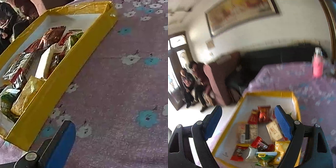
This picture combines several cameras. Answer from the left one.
i need the depth for the packets near (45, 59)
[centimetres] Reply in plain English.
29.5 centimetres from the camera.
How far is the tray near (74, 62) from me, looking through this camera? [centimetres] Reply in plain English.
The depth is 25.1 centimetres.
Give me the direct distance from the packets near (45, 59) to the spot at (26, 105). [centimetres] Reply in plain English.
It's about 10.6 centimetres.
Camera distance of the spot at (107, 145)? [centimetres] Reply in plain English.
About 16.5 centimetres.
Quick one: how much further out is the spot at (37, 126) than the spot at (132, 116)? [centimetres] Reply in plain English.
The spot at (37, 126) is farther by 4.4 centimetres.
Which one is less deep in the scene, the spot at (119, 64) or the spot at (97, 115)? Reply in plain English.
The spot at (97, 115) sits closer.
Which is at less depth: the spot at (26, 105) or the spot at (26, 44)? Reply in plain English.
Pretty sure it's the spot at (26, 105).
